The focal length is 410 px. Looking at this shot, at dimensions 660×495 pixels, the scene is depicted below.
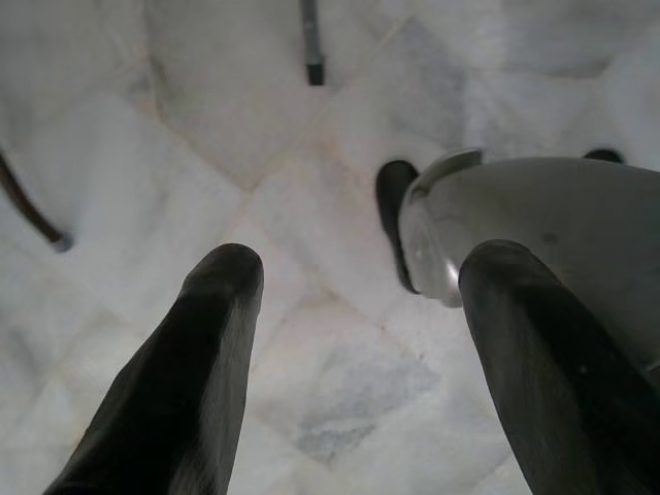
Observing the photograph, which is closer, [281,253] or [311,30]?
[311,30]

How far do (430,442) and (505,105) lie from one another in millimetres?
507

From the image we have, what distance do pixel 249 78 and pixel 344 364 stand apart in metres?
0.43

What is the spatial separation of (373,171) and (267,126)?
157 mm

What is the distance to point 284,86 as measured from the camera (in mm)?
550

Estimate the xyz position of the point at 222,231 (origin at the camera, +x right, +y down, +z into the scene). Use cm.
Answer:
(-15.5, -2.7, 59.2)

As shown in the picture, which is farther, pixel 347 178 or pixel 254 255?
pixel 347 178

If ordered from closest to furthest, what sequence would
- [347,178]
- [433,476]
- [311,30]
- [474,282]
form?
[474,282]
[311,30]
[347,178]
[433,476]

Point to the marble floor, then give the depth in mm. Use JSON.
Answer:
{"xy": [207, 123], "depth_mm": 563}

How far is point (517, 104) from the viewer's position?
1.801 feet

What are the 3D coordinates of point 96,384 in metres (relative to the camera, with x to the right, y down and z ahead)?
(-0.367, 0.209, 0.644)

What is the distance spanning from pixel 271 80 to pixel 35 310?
1.615 ft

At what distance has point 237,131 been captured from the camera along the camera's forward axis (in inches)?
22.19

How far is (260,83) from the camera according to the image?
1.804ft

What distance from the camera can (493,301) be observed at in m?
0.09

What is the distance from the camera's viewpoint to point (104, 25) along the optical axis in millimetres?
542

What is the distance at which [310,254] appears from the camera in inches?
23.41

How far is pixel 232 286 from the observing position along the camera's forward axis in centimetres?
8.1
